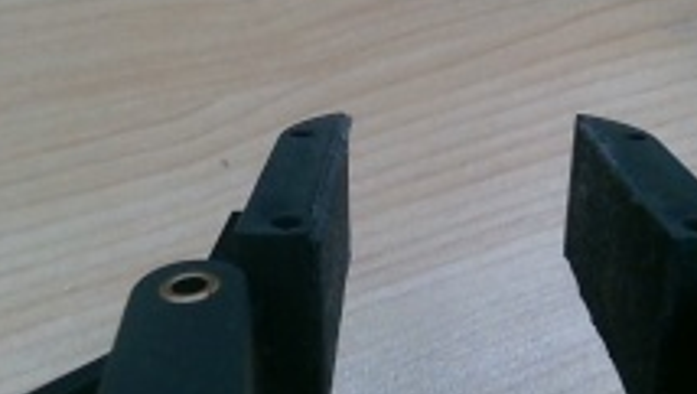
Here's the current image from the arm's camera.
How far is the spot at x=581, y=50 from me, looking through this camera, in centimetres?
20.7 centimetres.
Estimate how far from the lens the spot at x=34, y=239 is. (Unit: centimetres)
17.5 centimetres.
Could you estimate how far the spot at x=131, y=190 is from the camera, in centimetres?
18.3 centimetres.
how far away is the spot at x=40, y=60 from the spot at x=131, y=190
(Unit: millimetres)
69 millimetres.
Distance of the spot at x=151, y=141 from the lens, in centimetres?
19.5 centimetres.
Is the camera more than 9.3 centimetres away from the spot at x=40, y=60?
Yep.
